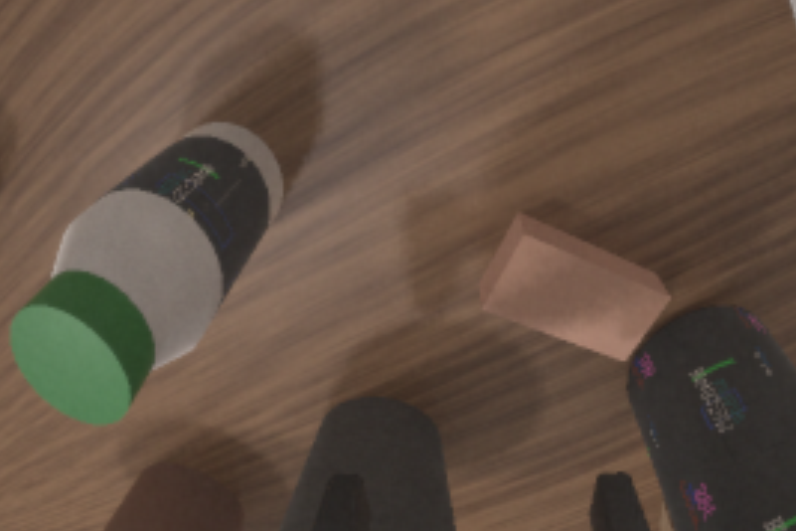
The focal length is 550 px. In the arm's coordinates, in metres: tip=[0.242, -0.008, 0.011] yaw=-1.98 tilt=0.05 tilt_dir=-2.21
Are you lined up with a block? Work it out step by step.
Block: pixel (570, 290)
Where the gripper would land: (469, 333)
Gap right in the image ≈ 0.032 m
Gap up in the image ≈ 0.028 m
Image right, in the arm's axes = (cos(yaw), sin(yaw)) = (cos(-1.98), sin(-1.98)) = (-0.398, -0.917)
Image up, in the arm's axes = (-sin(yaw), cos(yaw)) = (0.917, -0.398)
Move = gap right × image right + gap up × image up = 0.032 × (-0.398, -0.917) + 0.028 × (0.917, -0.398) = (0.013, -0.040) m
New position = tip + move = (0.242, -0.008) + (0.013, -0.040) = (0.255, -0.048) m
Distance to move = √(0.013² + (-0.040)²) = 0.042 m
Lined up (within 0.02 m)? 0.042 ≥ 0.02, so no
